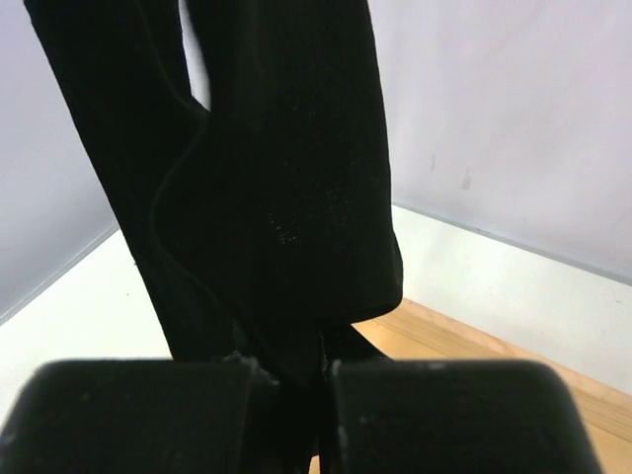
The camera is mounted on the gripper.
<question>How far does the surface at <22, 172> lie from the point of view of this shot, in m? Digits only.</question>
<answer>0.509</answer>
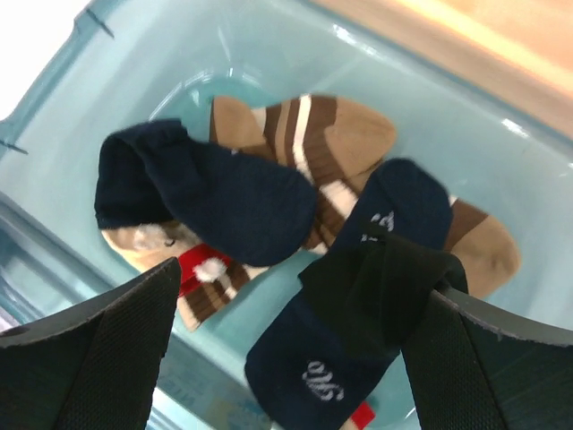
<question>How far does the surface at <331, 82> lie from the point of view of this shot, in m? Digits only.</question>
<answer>0.290</answer>
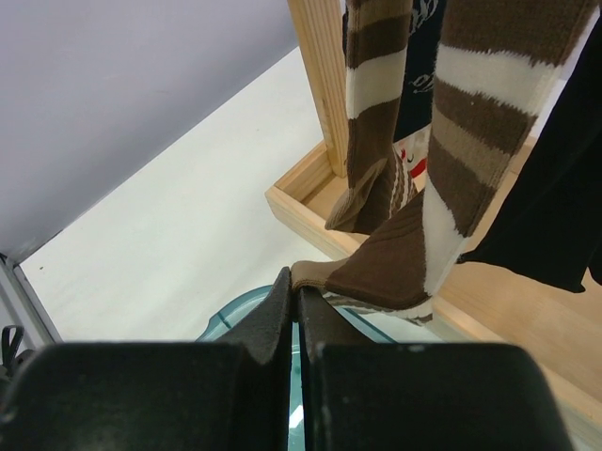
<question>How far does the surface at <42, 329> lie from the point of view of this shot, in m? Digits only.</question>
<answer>0.457</answer>
